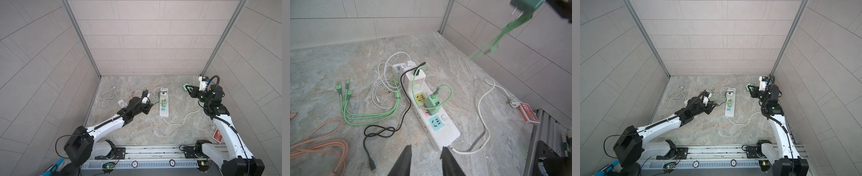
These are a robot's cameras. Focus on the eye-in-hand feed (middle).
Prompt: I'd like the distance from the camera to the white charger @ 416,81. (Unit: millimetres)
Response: 277 millimetres

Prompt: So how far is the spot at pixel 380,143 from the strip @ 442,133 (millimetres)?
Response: 158 millimetres

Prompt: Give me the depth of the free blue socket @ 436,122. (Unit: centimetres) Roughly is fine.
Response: 28 centimetres

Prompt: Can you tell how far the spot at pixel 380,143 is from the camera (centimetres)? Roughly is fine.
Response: 24 centimetres

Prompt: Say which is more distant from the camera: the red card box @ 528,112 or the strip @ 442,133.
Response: the red card box

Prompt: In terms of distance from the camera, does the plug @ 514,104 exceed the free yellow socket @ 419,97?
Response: yes

